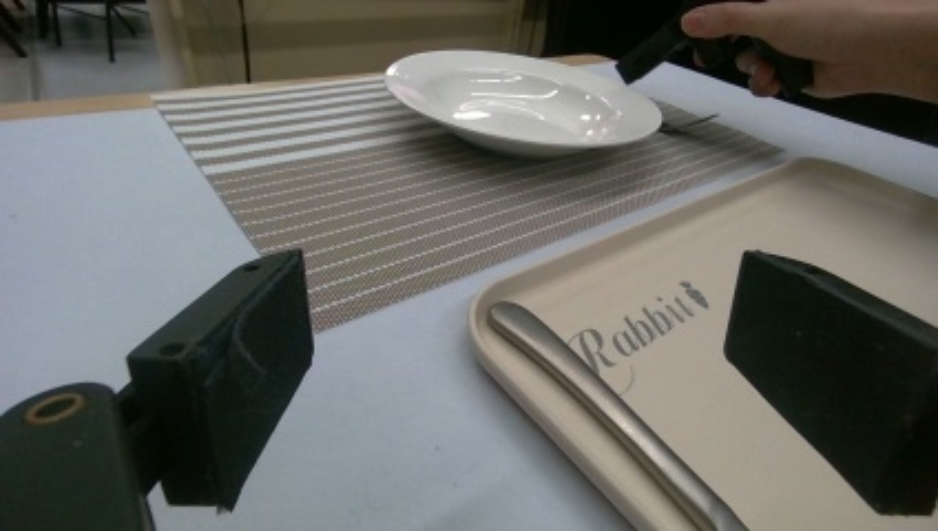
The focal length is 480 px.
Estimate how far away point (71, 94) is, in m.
2.09
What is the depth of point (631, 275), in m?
0.25
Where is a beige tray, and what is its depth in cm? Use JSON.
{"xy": [520, 290], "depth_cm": 22.0}
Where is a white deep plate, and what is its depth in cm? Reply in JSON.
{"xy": [520, 100], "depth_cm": 43.2}
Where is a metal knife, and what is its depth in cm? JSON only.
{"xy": [602, 417], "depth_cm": 16.7}
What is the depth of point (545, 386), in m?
0.18
